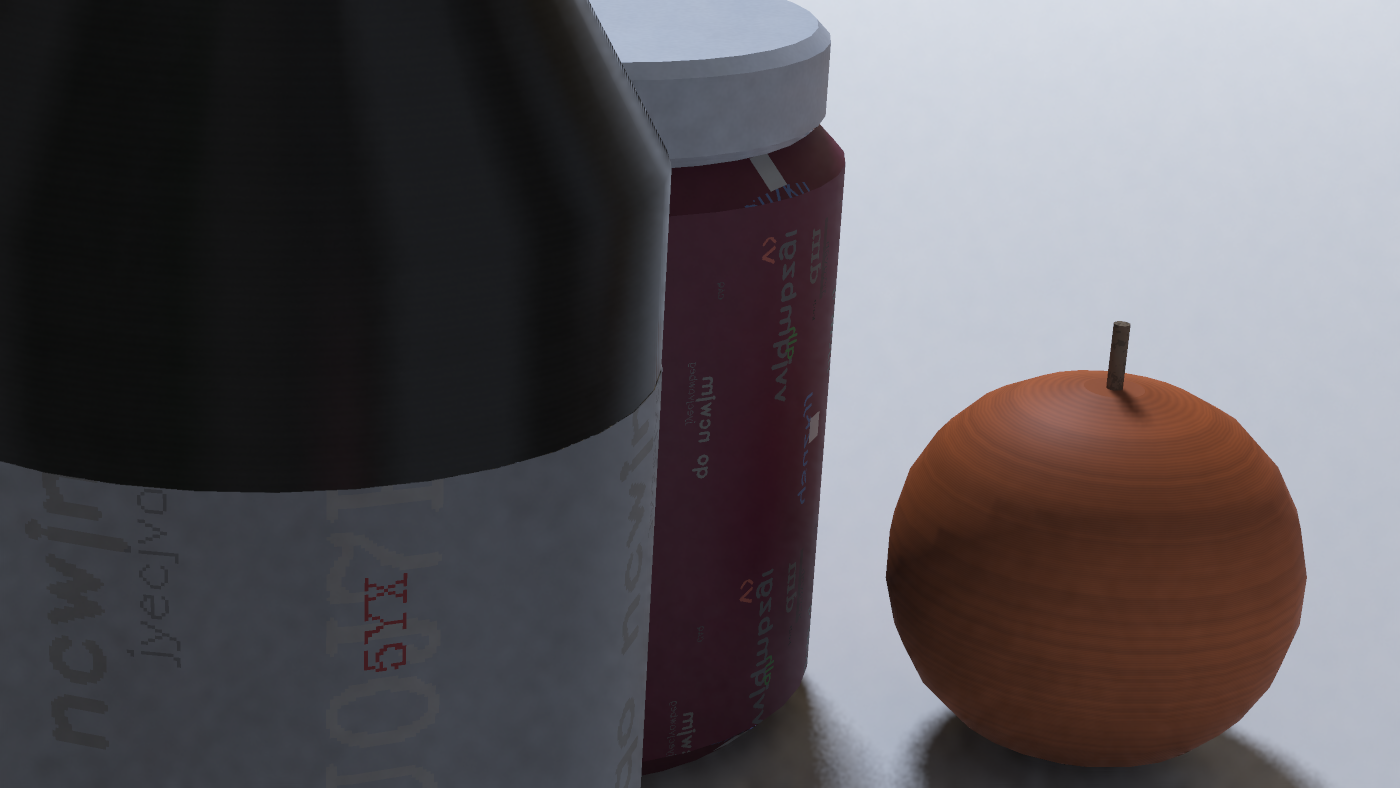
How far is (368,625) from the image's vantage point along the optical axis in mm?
182

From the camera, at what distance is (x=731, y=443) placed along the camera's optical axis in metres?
0.342

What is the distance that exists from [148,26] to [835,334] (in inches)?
15.83

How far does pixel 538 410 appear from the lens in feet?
0.606

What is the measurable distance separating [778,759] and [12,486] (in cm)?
20.5

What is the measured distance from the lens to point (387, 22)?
176 millimetres

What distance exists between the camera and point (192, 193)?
6.71 inches

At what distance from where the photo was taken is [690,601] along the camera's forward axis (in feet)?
1.137

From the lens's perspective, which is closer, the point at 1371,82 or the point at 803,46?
the point at 803,46

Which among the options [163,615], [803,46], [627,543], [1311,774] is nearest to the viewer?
[163,615]

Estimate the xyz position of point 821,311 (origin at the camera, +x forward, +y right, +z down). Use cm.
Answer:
(35.4, 1.8, -1.2)

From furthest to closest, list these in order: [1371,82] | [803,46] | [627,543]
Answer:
[1371,82] → [803,46] → [627,543]

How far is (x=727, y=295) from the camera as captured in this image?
0.333 metres

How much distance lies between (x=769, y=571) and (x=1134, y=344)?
9.43 inches

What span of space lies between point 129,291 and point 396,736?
1.61 inches

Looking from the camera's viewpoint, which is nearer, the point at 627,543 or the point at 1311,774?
the point at 627,543

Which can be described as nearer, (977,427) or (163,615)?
(163,615)

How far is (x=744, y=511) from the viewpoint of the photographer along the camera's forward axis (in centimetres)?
34.8

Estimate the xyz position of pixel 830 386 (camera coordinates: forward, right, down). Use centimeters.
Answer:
(53.3, 2.9, -0.2)

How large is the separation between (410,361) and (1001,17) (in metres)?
0.826

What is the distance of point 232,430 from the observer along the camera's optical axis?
0.174 metres

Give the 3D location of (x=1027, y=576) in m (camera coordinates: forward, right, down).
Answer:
(0.342, 0.047, 0.026)
